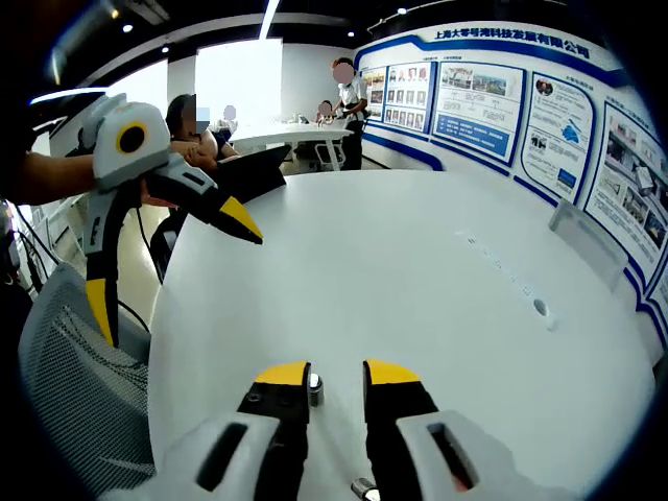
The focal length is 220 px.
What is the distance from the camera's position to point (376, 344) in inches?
9.09

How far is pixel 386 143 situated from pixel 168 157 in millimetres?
3679

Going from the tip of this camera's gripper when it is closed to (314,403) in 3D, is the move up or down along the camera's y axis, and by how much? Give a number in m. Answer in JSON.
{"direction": "down", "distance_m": 0.073}

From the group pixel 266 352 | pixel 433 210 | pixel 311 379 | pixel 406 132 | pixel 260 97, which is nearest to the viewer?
pixel 311 379

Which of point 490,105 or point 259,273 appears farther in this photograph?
point 490,105

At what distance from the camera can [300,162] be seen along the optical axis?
7.842 ft

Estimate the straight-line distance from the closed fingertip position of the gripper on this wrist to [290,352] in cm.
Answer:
11.5

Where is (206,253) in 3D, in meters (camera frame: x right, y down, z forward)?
(-0.235, -0.008, 0.343)

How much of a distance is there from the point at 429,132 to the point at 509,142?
1.172 metres

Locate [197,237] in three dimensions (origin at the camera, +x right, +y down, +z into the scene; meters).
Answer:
(-0.285, -0.041, 0.381)

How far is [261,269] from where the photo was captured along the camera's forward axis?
0.318 metres

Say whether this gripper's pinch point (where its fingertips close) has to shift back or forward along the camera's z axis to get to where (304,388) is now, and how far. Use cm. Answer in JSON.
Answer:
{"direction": "back", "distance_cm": 4.7}

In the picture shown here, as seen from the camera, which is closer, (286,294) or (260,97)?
(286,294)

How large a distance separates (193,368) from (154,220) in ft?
9.084

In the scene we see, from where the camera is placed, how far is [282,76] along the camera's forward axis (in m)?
3.004

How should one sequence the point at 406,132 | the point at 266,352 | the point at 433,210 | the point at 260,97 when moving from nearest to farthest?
the point at 266,352
the point at 433,210
the point at 406,132
the point at 260,97

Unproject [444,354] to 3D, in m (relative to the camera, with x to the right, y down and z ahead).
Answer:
(0.124, 0.113, 0.219)

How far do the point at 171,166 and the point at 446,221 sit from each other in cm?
53.0

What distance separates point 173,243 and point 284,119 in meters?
3.890

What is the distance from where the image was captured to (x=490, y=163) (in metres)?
1.687

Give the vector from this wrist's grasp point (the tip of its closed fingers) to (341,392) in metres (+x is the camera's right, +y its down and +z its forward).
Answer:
(0.000, 0.070, 0.060)

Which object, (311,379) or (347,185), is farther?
(347,185)

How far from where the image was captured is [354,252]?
365 millimetres

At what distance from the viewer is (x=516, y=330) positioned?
0.236m

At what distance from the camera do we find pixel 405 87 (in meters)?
2.364

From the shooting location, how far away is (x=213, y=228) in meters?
0.408

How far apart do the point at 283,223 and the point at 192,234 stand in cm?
20.1
